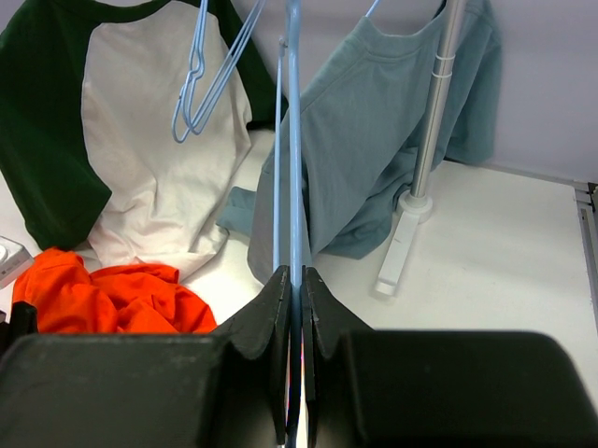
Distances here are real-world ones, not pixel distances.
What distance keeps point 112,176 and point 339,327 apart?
0.616m

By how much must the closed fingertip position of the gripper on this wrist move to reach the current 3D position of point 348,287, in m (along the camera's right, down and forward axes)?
(0.078, 0.076, 0.403)

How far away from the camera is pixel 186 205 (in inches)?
24.17

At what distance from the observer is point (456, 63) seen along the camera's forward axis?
0.550m

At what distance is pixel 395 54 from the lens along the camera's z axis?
1.297 feet

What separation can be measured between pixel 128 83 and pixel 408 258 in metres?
0.518

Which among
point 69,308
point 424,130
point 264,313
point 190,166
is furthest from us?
point 190,166

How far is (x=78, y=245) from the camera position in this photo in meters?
0.609

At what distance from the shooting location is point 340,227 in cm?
51.7

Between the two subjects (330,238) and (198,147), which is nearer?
(330,238)

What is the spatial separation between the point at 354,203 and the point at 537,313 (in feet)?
0.996

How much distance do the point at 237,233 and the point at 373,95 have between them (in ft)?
1.052

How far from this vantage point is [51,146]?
1.662ft

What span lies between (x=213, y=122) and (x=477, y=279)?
53.7cm

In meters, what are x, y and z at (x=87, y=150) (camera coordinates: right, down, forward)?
(-0.325, -0.112, 0.570)

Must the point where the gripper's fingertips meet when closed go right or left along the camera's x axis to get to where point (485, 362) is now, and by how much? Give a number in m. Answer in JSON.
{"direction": "right", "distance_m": 0.016}

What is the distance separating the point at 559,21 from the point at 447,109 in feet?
0.594

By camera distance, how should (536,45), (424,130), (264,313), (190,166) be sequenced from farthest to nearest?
(190,166)
(536,45)
(424,130)
(264,313)

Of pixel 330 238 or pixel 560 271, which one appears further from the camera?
pixel 560 271

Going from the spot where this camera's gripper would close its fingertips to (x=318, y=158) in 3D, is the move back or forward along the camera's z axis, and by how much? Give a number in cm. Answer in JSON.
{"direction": "forward", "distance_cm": 23.7}

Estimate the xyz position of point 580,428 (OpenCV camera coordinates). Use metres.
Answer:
(0.022, 0.016, 0.028)

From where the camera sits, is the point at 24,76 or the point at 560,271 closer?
the point at 24,76

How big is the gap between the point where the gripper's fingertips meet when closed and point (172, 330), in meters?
0.361

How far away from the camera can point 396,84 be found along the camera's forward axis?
1.412 ft

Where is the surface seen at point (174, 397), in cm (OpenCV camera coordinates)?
(-1.1, 1.6, 3.3)

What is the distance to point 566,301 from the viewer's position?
527 millimetres

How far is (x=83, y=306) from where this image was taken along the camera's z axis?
0.453m
